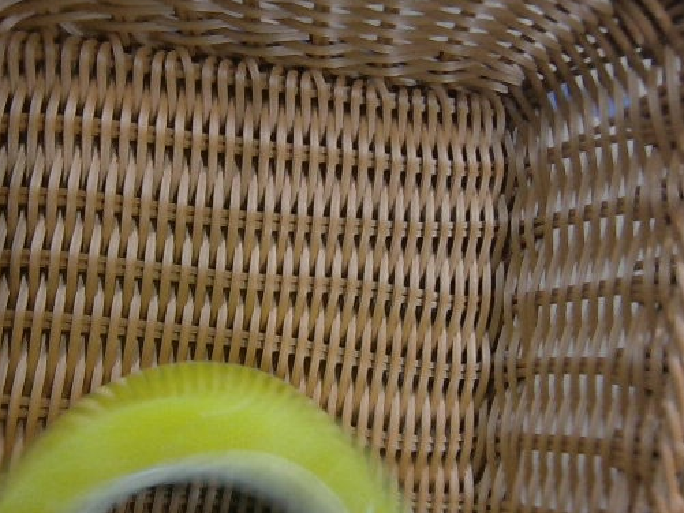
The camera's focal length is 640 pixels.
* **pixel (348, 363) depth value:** 8.1 in
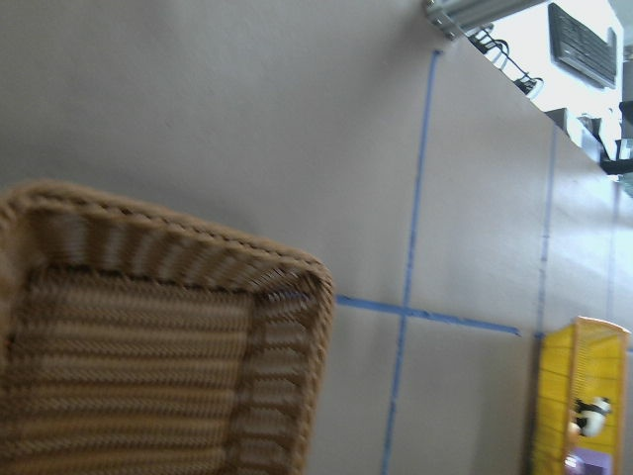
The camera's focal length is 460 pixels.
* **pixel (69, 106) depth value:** 12.1 in
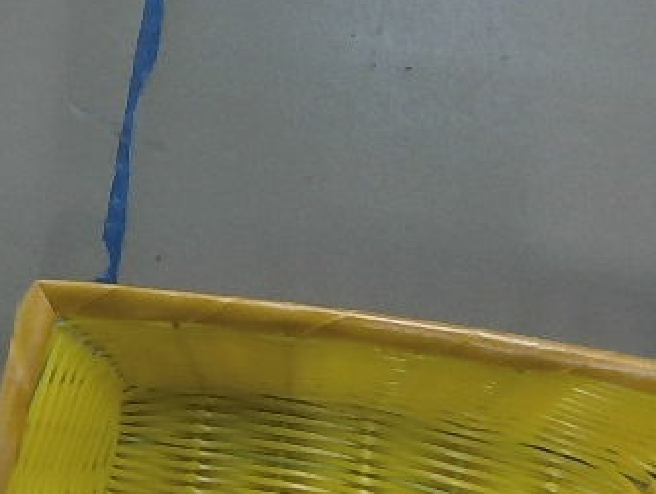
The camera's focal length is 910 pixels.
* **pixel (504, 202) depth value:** 15.8 in
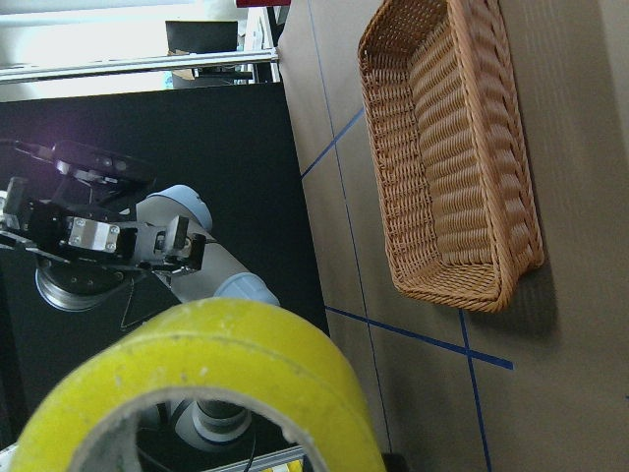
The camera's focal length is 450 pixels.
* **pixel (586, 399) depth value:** 15.9 in
